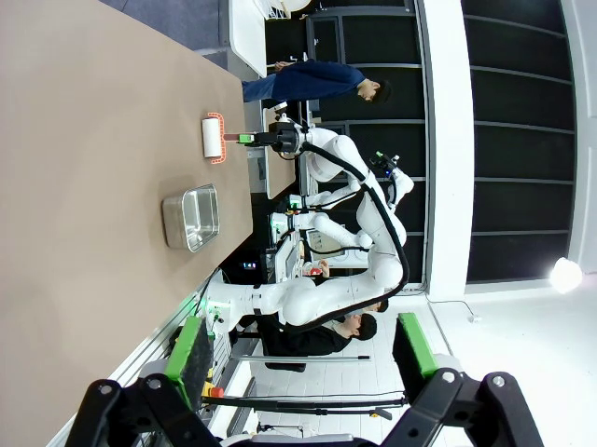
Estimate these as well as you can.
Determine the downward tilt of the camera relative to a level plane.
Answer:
8 deg
